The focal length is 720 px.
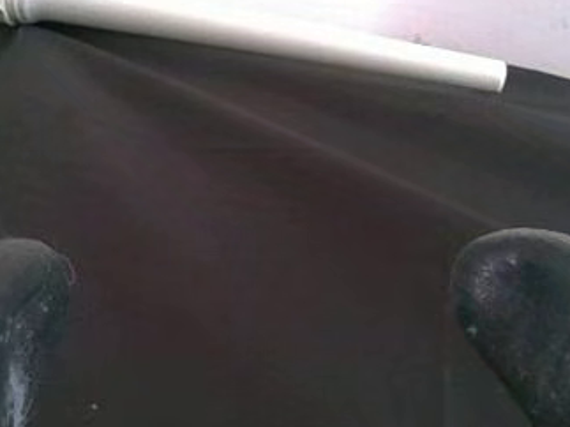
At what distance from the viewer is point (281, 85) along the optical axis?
1.636 feet

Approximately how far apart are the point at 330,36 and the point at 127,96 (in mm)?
195

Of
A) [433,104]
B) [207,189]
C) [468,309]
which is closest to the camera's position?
[468,309]

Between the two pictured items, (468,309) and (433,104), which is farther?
(433,104)

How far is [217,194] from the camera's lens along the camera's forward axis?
0.333 metres

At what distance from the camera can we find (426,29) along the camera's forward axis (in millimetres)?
655

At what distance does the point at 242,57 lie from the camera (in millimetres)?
539

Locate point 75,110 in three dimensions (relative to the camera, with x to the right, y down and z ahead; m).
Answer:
(-0.121, -0.060, 0.398)

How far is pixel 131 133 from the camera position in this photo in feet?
1.255

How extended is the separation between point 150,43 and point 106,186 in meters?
0.239

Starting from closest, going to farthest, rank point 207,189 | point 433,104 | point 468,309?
point 468,309, point 207,189, point 433,104

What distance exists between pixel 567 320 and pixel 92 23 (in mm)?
524

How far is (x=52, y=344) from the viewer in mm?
89

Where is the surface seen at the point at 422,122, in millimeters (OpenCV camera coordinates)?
(87, -59, 468)

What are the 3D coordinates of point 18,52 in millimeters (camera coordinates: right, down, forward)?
(-184, -112, 472)

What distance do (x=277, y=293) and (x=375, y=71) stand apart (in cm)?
32.2

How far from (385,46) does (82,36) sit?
0.234 meters

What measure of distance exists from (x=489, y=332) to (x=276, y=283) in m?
0.185

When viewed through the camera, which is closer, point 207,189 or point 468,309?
point 468,309

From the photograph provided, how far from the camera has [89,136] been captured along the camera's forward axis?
37.1cm

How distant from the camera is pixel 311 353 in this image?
24.5 cm

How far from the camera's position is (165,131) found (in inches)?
15.28
